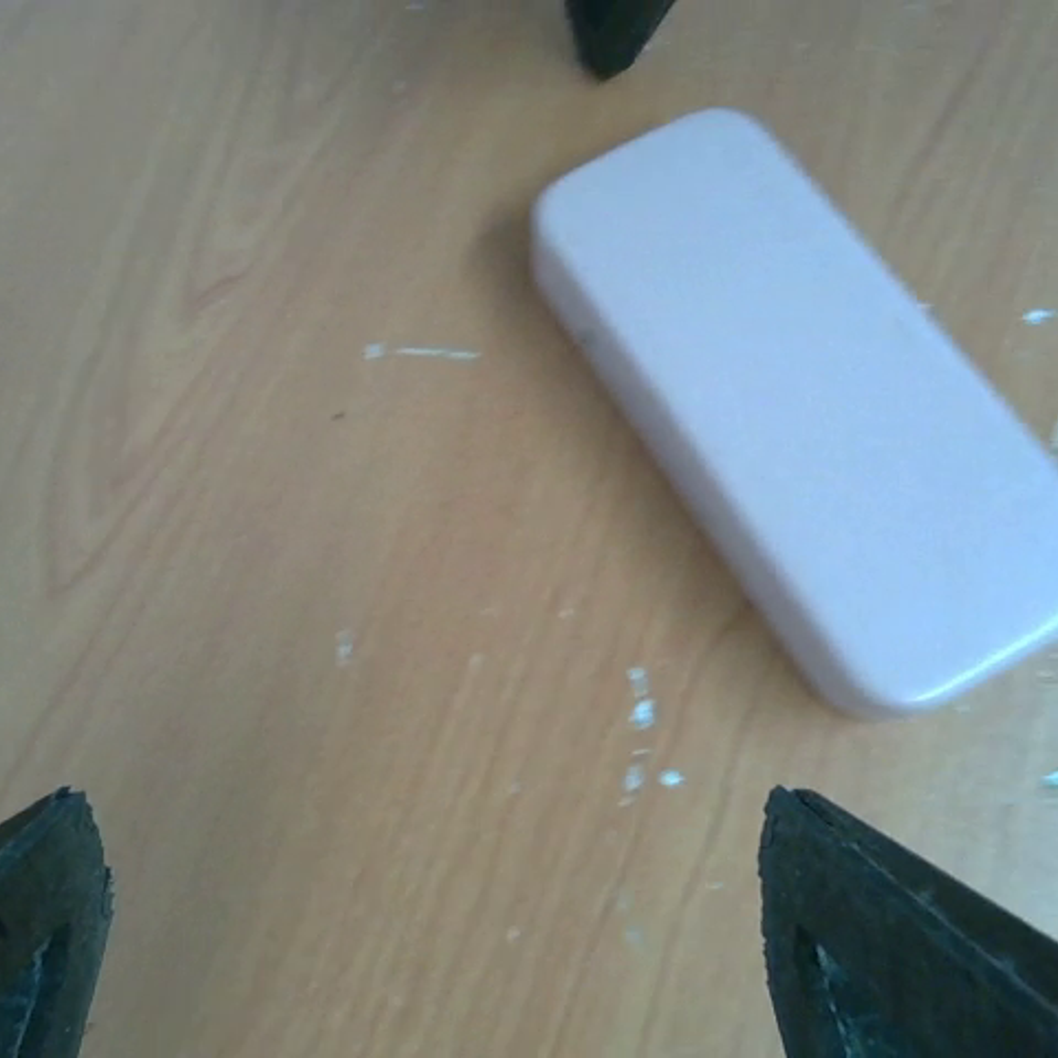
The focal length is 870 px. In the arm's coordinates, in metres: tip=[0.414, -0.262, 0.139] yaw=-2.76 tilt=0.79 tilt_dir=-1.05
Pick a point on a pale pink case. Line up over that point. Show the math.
Pale pink case: at (904, 534)
Spot straight below the gripper: (498, 846)
Offset right in the image: about 0.094 m
Offset up in the image: about 0.066 m
Image right, in the arm's axes = (cos(yaw), sin(yaw)) = (cos(-2.76), sin(-2.76)) = (-0.928, -0.372)
Image up, in the arm's axes = (-sin(yaw), cos(yaw)) = (0.372, -0.928)
Move = offset right * image right + offset up * image up = 0.094 * (-0.928, -0.372) + 0.066 * (0.372, -0.928) = (-0.063, -0.096) m
Goal = tip + move = (0.414, -0.262) + (-0.063, -0.096) = (0.351, -0.358) m
Length of the move = sqrt((-0.063)^2 + (-0.096)^2) = 0.115 m
Lined up before the move (within 0.02 m)? 0.115 >= 0.02, so no
